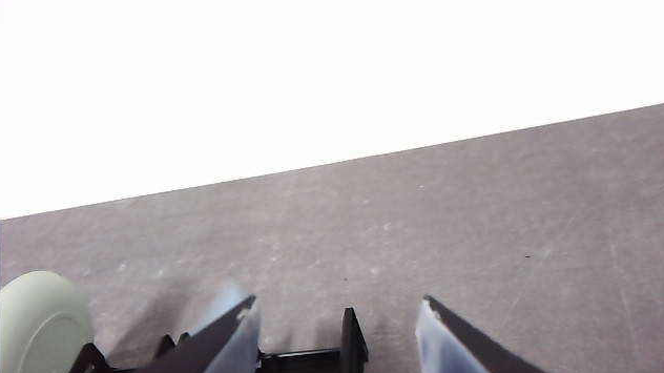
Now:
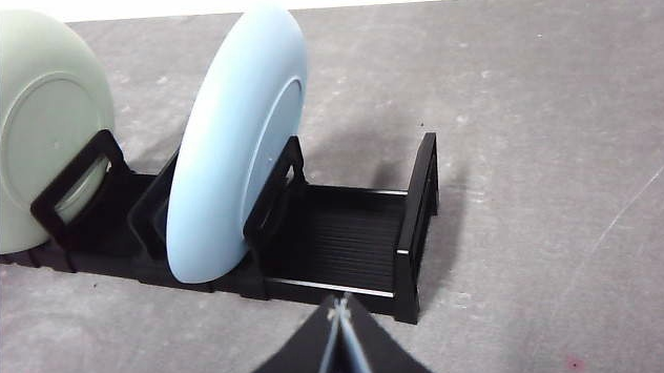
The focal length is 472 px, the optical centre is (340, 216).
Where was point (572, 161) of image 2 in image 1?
[458, 297]
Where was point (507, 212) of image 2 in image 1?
[419, 350]
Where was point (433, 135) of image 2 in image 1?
[351, 309]
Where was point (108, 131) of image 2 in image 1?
[91, 343]
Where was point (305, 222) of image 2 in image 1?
out of view
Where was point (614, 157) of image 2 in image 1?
[486, 288]
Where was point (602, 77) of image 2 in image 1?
[470, 219]
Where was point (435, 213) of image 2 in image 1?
[366, 360]
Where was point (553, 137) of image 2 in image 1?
[442, 277]
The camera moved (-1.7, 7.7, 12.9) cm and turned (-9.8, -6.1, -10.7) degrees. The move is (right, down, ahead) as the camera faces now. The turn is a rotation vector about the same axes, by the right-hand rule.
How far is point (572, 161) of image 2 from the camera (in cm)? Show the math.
Same point in image 1: (458, 297)
Lens distortion: small
Corrected for the turn = (458, 297) rotated by (9.8, 6.1, 10.7) degrees = (500, 243)
Parallax in y = 243 − 161 = 82 px
Pixels from centre = 243 − 216 = 27 px
Depth = (focal length × move down − pixels from centre × move ahead) ÷ parallax = (472 × 7.7 − 27 × 12.9) ÷ 82 = (3634.4 − 348.3) ÷ 82 = 3286.1 ÷ 82 = 40.1 cm
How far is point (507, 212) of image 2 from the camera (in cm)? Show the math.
Same point in image 1: (419, 350)
Lens distortion: small
Corrected for the turn = (419, 350) rotated by (9.8, 6.1, 10.7) degrees = (449, 285)
Parallax in y = 285 − 212 = 73 px
Pixels from centre = 285 − 216 = 69 px
Depth = (focal length × move down − pixels from centre × move ahead) ÷ parallax = (472 × 7.7 − 69 × 12.9) ÷ 73 = (3634.4 − 890.1) ÷ 73 = 2744.3 ÷ 73 = 37.6 cm
